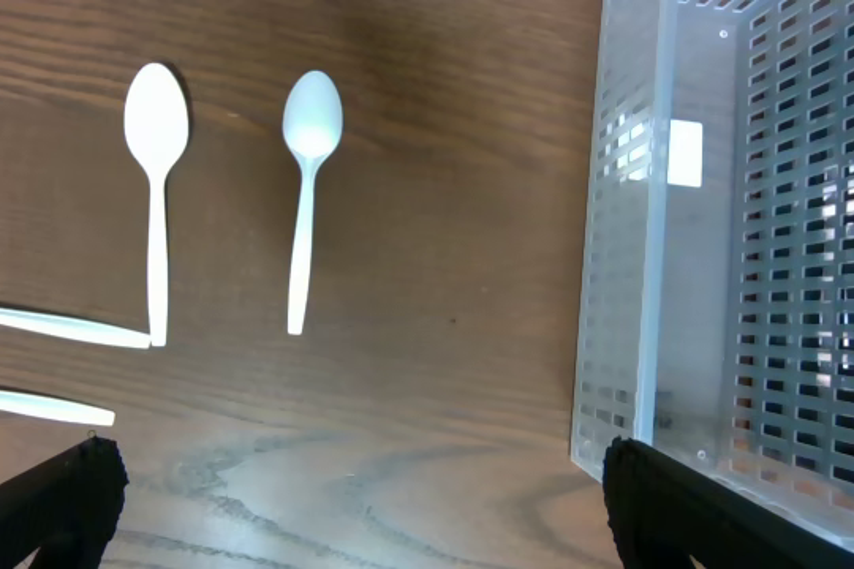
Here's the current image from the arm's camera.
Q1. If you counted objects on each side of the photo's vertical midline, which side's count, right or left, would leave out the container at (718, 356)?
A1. Left

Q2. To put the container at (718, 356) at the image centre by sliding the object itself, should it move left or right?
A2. Left

